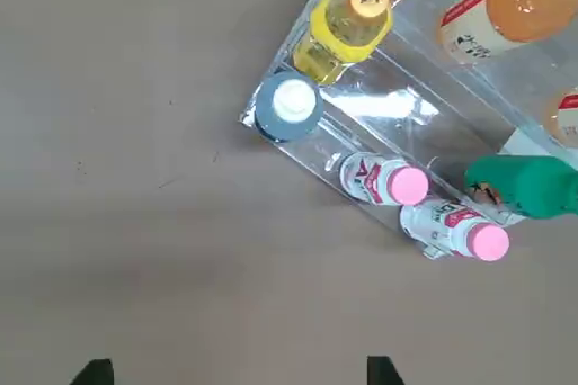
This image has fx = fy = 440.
Does dragging the cap seen at (488,240) rightward take it away from the middle of the image?
A: no B: yes
B: yes

In a list sorted by decreasing x-coordinate, would an object exactly at the image centre come after or before the cap seen at (488,240)?
A: after B: before
A: after

